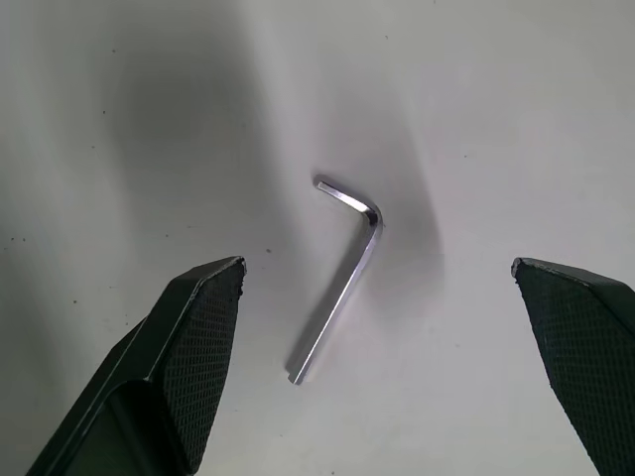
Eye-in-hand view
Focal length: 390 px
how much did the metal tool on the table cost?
can't tell from the photo
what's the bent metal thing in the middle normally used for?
it's normally used for tightening or loosening screws and bolts with hexagonal sockets.
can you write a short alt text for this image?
a silver l-shaped hex key lies on a pale, speckled surface between two dark gripper fingers.
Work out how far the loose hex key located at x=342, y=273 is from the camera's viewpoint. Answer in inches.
Roughly 5.5 inches.
